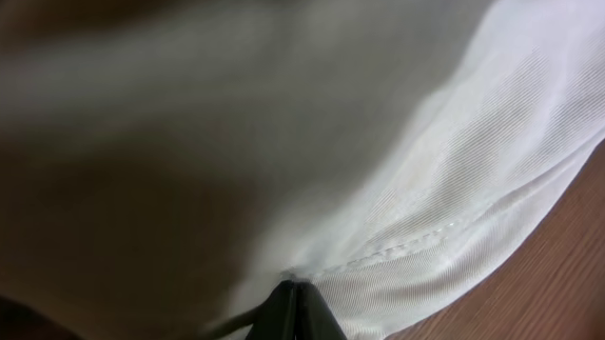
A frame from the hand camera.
<question>How far apart are the spot at pixel (x=487, y=307) and the spot at pixel (x=249, y=32) in real space, point to point?
A) 10.8 cm B) 16.0 cm C) 23.8 cm</question>
<answer>B</answer>
<question>Next, the distance between the spot at pixel (x=232, y=62) and the spot at pixel (x=125, y=140).
A) 2.9 cm B) 5.9 cm C) 1.5 cm D) 0.7 cm</question>
<answer>A</answer>
<question>I need the depth offset of the spot at pixel (x=487, y=307) relative to the spot at pixel (x=249, y=32), please.
A) 16.1 cm B) 8.1 cm C) 11.4 cm</question>
<answer>B</answer>
<question>Is the distance from the camera to the spot at pixel (x=232, y=62) smaller than the distance from the camera to the spot at pixel (x=336, y=220)?
A) Yes B) No</question>
<answer>A</answer>
<question>Estimate depth: the spot at pixel (x=125, y=140).
A) 15.4 cm B) 3.5 cm C) 32.4 cm D) 7.3 cm</question>
<answer>D</answer>
<question>From the camera's point of view, is the spot at pixel (x=546, y=94) or the spot at pixel (x=238, y=99) farther away?
A) the spot at pixel (x=238, y=99) B) the spot at pixel (x=546, y=94)</question>
<answer>B</answer>
